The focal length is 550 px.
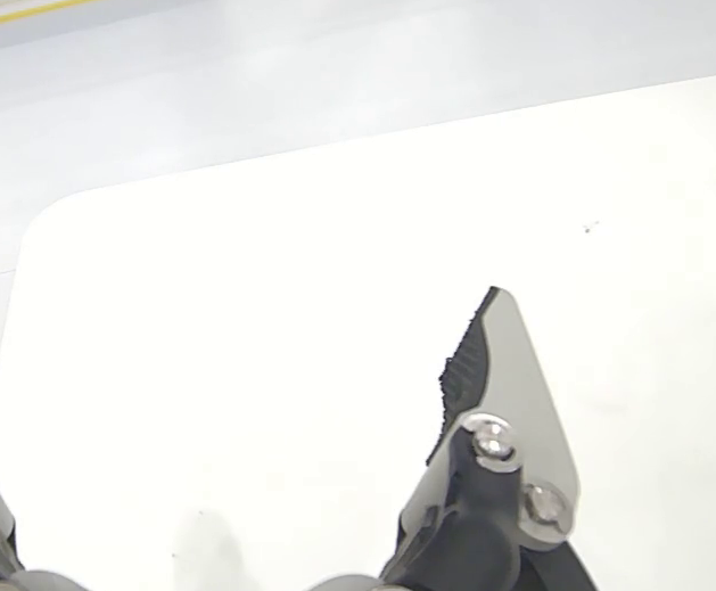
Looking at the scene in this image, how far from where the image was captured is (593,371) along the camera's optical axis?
1.039 ft

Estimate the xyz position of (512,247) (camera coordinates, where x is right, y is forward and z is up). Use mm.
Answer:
(91, 368, 30)

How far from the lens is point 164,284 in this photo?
0.326 m

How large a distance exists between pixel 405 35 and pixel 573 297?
1.922 m

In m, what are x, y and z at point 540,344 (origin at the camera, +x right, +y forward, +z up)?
(0.093, 0.325, -0.025)

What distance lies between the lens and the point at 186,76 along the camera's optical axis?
1874 millimetres

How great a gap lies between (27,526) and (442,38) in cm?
211.2

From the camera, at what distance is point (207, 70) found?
189.2 centimetres

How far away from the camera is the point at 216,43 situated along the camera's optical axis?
2.014 m

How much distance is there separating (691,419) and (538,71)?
5.915 feet

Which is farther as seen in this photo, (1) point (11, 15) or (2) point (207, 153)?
(1) point (11, 15)

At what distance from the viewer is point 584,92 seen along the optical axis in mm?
1811

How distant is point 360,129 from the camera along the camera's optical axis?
1.686 metres

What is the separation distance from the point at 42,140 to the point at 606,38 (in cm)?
191.7

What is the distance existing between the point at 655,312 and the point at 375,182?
176 millimetres

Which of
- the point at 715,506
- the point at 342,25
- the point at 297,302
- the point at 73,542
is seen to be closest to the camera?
the point at 73,542

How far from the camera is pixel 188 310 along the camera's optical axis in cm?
31.5

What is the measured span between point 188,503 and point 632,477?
7.80 inches

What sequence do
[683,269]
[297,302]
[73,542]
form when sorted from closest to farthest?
[73,542] → [297,302] → [683,269]

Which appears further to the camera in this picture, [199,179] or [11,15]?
[11,15]

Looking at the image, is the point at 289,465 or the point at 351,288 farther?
the point at 351,288

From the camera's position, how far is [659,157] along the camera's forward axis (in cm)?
42.8

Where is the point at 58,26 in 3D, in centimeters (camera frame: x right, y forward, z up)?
(-130.2, 213.3, 122.0)
